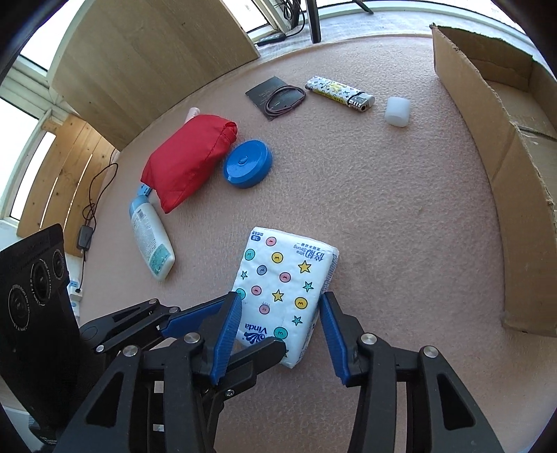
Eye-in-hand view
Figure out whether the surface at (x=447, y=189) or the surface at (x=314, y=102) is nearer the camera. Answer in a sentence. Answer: Comparing the surface at (x=314, y=102) with the surface at (x=447, y=189), the nearer to the camera is the surface at (x=447, y=189).
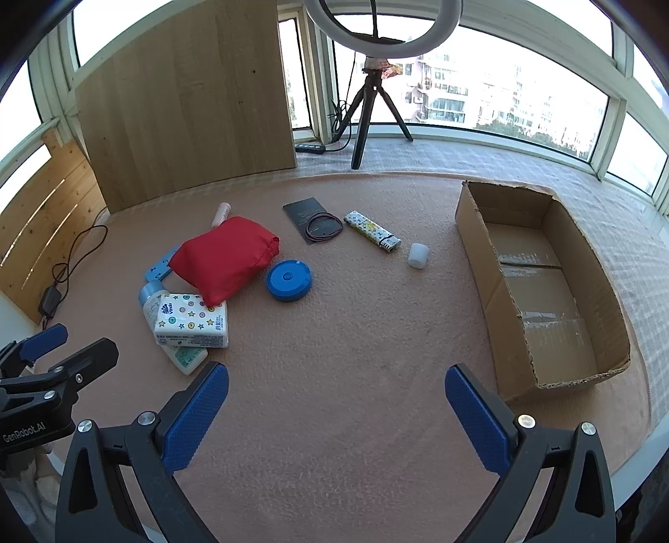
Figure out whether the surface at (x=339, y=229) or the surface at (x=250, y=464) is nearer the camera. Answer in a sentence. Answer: Comparing the surface at (x=250, y=464) with the surface at (x=339, y=229), the nearer to the camera is the surface at (x=250, y=464).
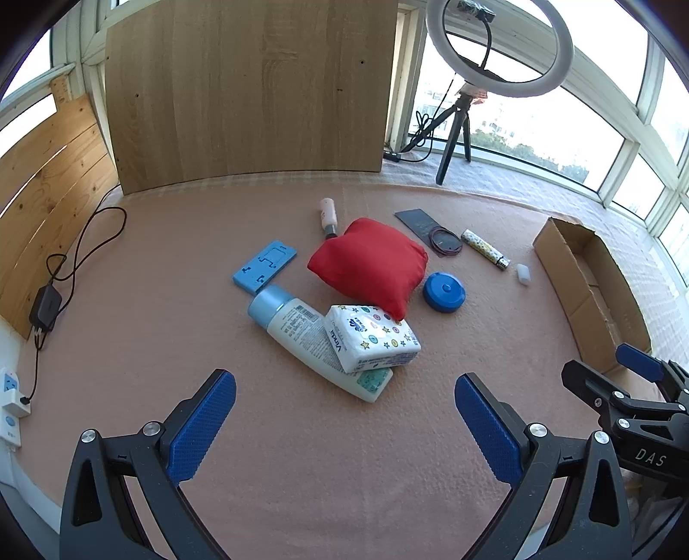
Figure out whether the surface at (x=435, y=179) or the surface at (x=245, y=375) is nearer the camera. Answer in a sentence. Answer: Comparing the surface at (x=245, y=375) with the surface at (x=435, y=179), the nearer to the camera is the surface at (x=245, y=375).
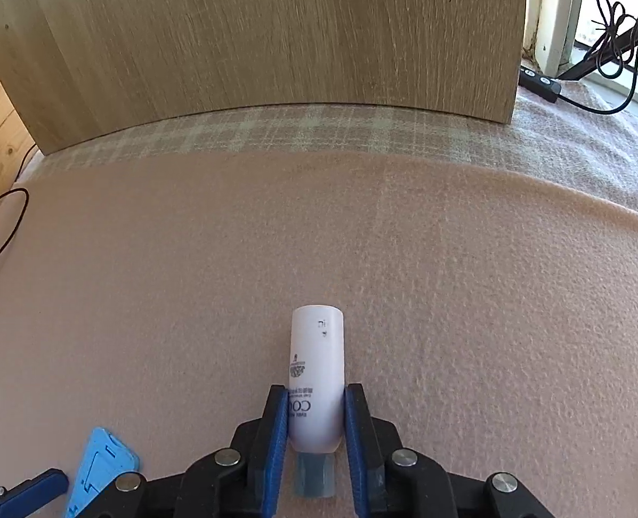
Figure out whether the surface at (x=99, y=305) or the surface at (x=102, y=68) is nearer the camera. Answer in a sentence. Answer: Comparing the surface at (x=102, y=68) with the surface at (x=99, y=305), the nearer to the camera is the surface at (x=99, y=305).
